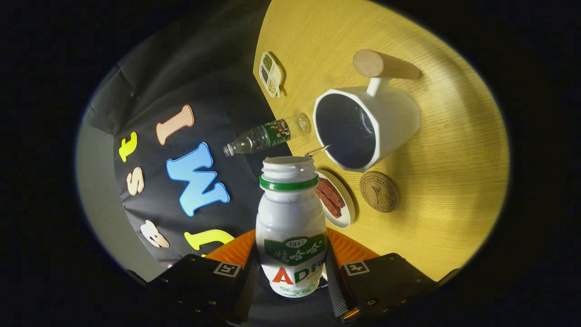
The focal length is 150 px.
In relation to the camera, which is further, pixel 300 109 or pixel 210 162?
pixel 210 162

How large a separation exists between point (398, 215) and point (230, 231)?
0.703m

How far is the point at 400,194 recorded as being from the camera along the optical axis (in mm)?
200

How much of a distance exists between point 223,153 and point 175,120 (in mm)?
432

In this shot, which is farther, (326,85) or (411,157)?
(326,85)

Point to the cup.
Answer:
(362,130)

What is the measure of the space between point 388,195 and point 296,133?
10.36 inches

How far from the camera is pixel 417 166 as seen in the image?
0.496 feet

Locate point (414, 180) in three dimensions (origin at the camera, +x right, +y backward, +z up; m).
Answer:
(0.173, -0.164, -0.018)

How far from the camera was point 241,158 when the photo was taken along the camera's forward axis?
0.670 m

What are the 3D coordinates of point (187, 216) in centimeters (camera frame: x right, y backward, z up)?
(-56.7, -59.9, -28.8)

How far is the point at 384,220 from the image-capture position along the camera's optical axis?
263 millimetres

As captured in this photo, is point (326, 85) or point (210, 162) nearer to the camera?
point (326, 85)

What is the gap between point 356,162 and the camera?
0.122 metres

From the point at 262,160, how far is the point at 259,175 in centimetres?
8.1

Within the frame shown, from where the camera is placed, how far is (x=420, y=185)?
0.511ft

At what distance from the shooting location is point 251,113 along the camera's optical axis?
693 millimetres

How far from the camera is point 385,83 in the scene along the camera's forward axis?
0.073 metres
